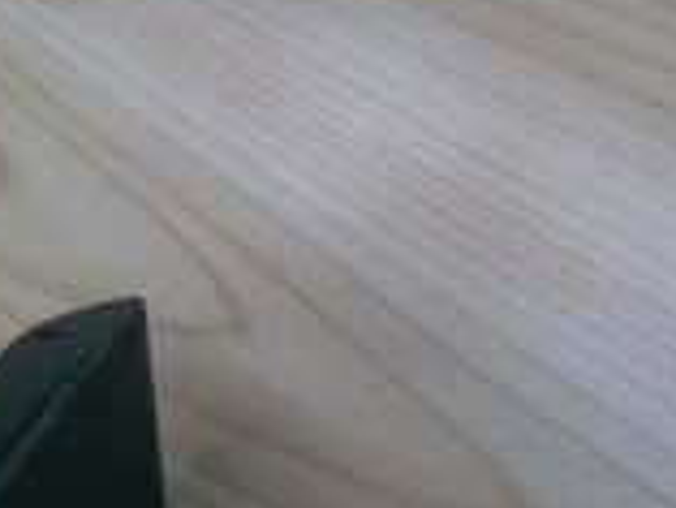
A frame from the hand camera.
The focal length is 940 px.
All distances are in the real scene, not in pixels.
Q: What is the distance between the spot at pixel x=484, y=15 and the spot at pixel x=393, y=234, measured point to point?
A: It's about 4.0 cm.
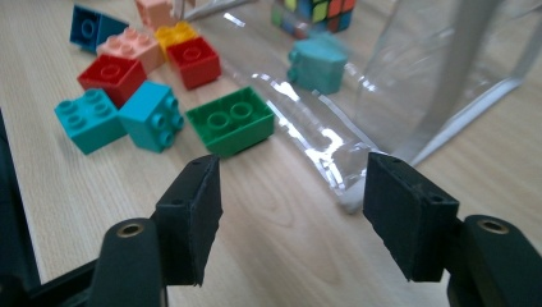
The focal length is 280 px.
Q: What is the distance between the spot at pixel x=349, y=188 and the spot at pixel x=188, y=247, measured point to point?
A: It's about 11.2 cm.
